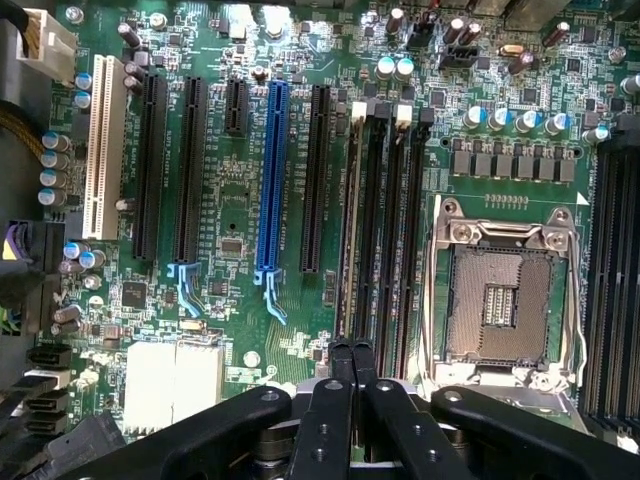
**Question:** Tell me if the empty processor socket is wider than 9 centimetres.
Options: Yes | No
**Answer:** No

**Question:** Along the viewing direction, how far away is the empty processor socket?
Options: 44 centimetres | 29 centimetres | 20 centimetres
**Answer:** 20 centimetres

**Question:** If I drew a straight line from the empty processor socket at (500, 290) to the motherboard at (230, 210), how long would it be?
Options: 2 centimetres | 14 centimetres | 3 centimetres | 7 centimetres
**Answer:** 14 centimetres

